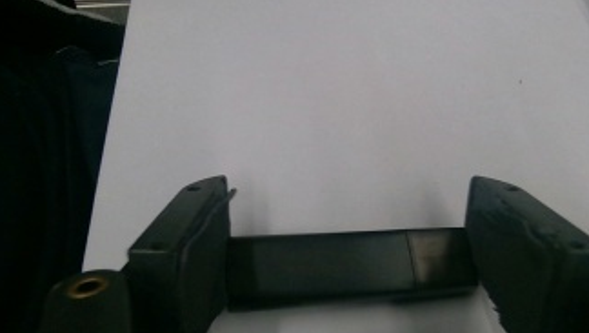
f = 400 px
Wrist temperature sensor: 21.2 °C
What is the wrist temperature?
The wrist temperature is 21.2 °C.
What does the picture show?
A dark, bar-shaped object sits between the two black fingers of a gripper, over a plain white surface.
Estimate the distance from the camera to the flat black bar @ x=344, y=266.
85 mm
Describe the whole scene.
Two black gripper fingers reach in from the lower corners, with a long dark object between them. Behind them is a plain white surface. The left edge of the view is very dark.
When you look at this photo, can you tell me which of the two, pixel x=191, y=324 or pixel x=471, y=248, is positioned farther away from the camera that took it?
pixel x=471, y=248
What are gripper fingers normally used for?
Grasping and holding objects
